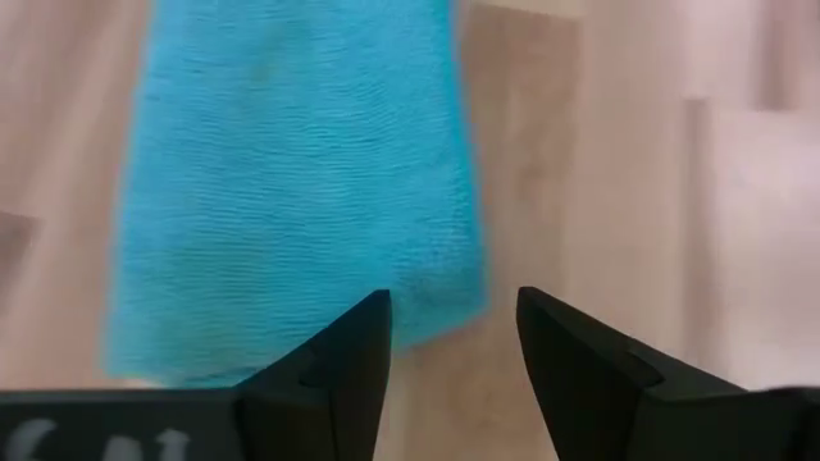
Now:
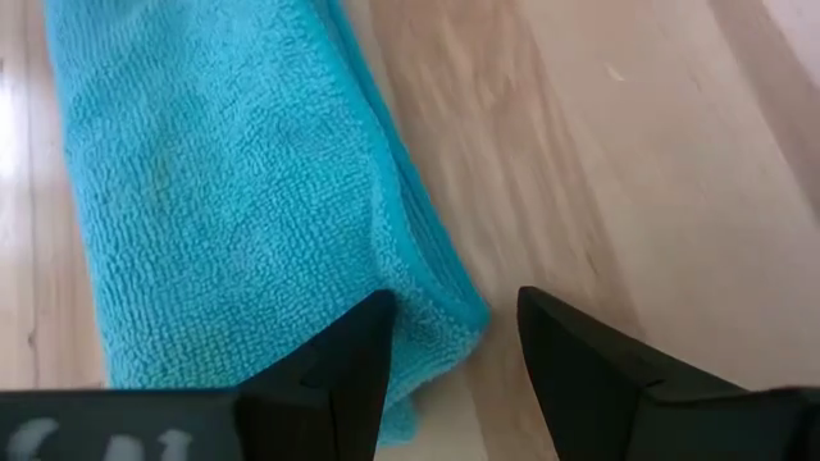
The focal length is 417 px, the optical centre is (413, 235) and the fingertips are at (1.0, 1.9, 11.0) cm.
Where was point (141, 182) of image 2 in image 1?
[238, 73]
